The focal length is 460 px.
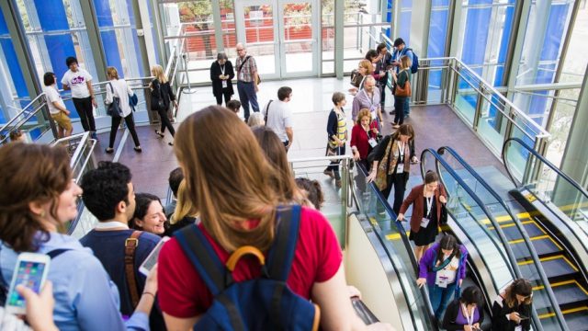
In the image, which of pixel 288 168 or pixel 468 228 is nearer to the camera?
pixel 288 168

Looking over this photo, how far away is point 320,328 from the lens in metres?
1.43

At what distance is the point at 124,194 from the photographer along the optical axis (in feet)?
7.98

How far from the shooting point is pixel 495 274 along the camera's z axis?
6.38m

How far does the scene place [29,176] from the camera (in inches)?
60.1

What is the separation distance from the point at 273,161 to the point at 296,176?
4.95 meters

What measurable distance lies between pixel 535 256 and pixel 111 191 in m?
5.46

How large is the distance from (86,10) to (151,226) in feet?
24.6

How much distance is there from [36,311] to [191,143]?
81 cm

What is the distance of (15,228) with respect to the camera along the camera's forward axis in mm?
1537

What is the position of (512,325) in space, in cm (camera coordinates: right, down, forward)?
(242, 177, 506)

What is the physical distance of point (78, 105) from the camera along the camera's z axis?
8180mm

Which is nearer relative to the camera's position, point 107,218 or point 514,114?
point 107,218

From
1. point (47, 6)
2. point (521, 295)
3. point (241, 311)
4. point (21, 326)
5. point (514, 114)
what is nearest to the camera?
point (241, 311)

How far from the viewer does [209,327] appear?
1.19 meters

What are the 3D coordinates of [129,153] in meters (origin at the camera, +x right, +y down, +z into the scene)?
(-3.03, -0.23, 8.38)

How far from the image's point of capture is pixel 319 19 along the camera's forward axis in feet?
40.4

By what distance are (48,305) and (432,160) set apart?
6.80m

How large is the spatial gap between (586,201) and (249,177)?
680 cm

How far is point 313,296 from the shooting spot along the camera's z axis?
1.38m

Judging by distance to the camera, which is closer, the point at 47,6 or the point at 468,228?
the point at 468,228

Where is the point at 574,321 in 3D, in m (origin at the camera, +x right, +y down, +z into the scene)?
(3.95, 2.19, 6.42)

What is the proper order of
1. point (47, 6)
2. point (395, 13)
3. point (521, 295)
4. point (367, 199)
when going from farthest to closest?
point (395, 13) → point (47, 6) → point (367, 199) → point (521, 295)
